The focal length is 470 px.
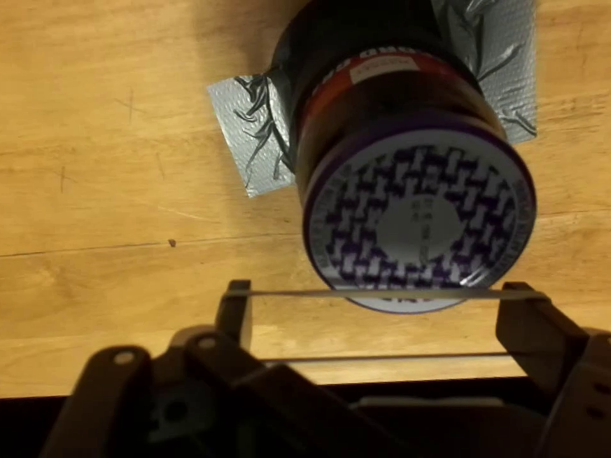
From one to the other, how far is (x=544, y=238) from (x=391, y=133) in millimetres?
217

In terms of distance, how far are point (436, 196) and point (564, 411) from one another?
6.8 centimetres

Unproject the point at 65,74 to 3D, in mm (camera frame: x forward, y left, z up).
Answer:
(245, 128, 83)

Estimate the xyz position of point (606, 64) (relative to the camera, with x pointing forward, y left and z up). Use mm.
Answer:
(241, -151, 83)

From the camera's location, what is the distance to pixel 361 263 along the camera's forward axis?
0.495 feet

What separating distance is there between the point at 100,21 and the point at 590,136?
26.6 cm

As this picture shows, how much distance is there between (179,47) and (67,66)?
6.2 cm

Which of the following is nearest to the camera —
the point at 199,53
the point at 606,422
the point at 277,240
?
the point at 606,422

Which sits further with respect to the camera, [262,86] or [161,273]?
[161,273]

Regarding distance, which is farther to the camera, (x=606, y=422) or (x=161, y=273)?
(x=161, y=273)

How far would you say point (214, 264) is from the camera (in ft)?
1.035

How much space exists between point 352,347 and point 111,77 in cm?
25.1

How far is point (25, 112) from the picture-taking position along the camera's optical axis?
257 millimetres

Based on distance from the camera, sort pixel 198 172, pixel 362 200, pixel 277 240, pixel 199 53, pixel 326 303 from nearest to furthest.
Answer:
1. pixel 362 200
2. pixel 199 53
3. pixel 198 172
4. pixel 277 240
5. pixel 326 303

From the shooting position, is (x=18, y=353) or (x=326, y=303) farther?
(x=18, y=353)

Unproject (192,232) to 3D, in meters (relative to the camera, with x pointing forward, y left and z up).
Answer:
(0.301, 0.074, -0.002)

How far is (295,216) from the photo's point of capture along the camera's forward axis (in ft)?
0.964

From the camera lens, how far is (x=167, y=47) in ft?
0.779

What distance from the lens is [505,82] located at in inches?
9.67

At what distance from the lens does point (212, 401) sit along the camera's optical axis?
0.365ft

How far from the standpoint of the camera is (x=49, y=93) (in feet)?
0.824

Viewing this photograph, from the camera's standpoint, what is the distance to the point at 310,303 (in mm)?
336

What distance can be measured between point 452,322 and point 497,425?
0.265 meters
